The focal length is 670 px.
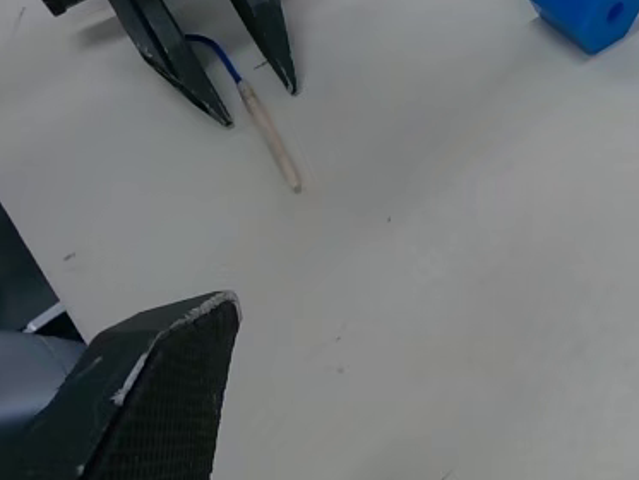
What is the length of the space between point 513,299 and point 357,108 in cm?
9.2

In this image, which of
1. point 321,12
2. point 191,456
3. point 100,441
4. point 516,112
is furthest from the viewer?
point 321,12

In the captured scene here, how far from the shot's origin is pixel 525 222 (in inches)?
7.72

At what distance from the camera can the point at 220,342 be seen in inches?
3.93

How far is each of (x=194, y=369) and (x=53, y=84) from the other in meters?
0.224

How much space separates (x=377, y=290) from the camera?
194mm

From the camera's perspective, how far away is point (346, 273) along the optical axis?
0.653 ft

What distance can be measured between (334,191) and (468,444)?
9.2 cm

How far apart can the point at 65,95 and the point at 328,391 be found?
0.167 metres

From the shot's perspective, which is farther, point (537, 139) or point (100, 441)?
point (537, 139)

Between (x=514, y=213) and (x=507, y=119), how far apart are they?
0.040 meters

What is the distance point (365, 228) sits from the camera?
0.207 meters

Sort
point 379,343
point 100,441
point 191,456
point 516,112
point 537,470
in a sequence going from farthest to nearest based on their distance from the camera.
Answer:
1. point 516,112
2. point 379,343
3. point 537,470
4. point 191,456
5. point 100,441

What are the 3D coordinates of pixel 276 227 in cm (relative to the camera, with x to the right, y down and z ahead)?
(-1.3, -0.4, 21.5)

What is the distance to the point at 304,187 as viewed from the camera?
0.727 ft

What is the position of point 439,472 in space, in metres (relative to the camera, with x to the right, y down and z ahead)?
(0.029, 0.057, 0.161)

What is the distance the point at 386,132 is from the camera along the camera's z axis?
0.748ft

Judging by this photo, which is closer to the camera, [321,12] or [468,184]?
[468,184]

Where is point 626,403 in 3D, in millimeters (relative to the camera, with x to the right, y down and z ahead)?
(77, 41, 159)

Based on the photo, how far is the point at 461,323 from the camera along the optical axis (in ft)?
0.597

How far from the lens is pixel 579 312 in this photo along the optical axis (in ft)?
0.577

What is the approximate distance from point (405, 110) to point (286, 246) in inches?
2.55
